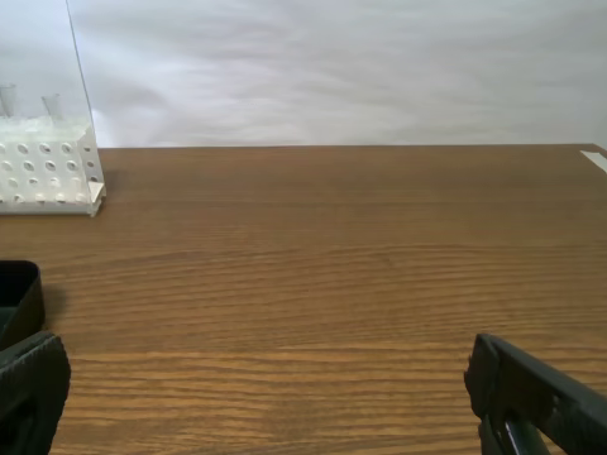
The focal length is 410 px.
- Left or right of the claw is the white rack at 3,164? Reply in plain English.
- Left, that's it.
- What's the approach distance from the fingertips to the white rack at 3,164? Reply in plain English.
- Around 30.0 cm to go.
